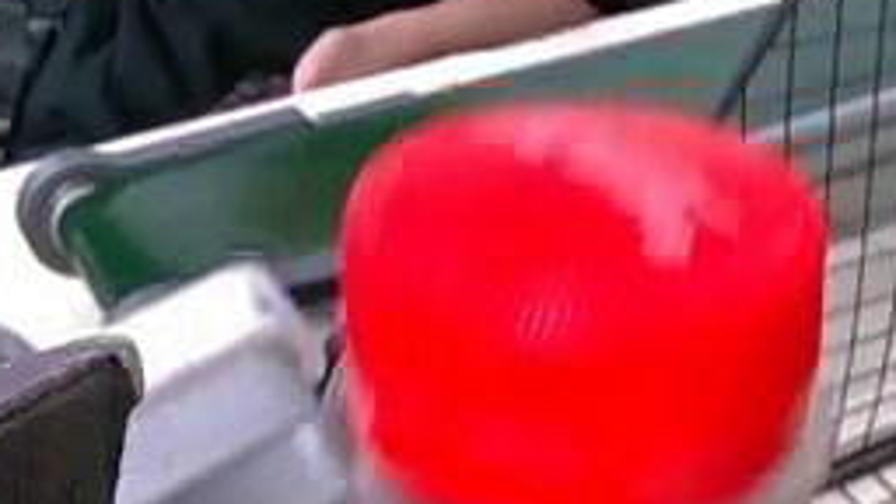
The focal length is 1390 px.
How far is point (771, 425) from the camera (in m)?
0.078
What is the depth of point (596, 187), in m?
0.079
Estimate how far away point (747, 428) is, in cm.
7.6
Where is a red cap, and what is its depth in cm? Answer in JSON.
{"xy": [579, 285], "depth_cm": 7.2}
